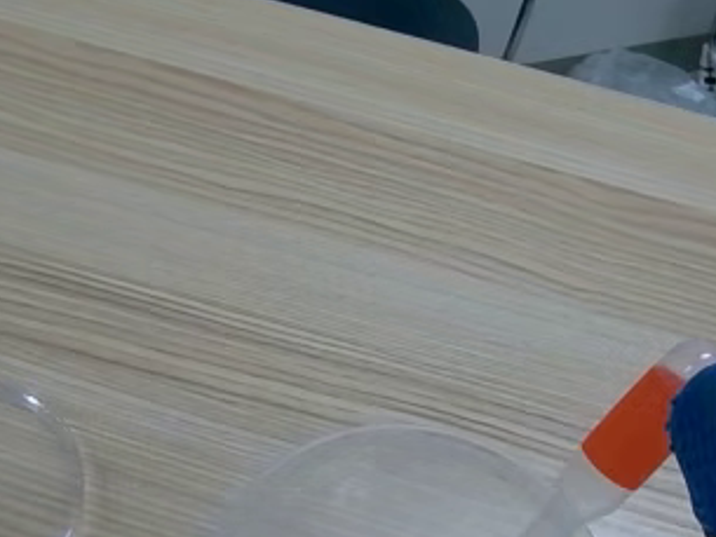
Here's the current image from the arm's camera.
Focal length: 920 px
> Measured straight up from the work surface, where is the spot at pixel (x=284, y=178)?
Approx. 0 millimetres
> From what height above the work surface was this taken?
Approx. 246 millimetres
